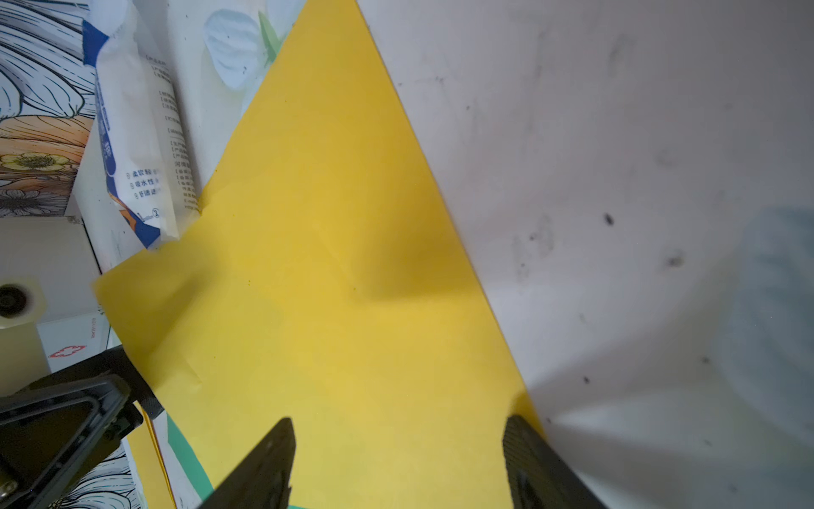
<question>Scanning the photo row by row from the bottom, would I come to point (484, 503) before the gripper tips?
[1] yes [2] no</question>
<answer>1</answer>
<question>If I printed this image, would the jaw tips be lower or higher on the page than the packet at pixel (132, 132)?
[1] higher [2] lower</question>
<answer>2</answer>
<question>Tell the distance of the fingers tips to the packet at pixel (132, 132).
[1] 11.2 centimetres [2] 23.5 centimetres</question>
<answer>2</answer>
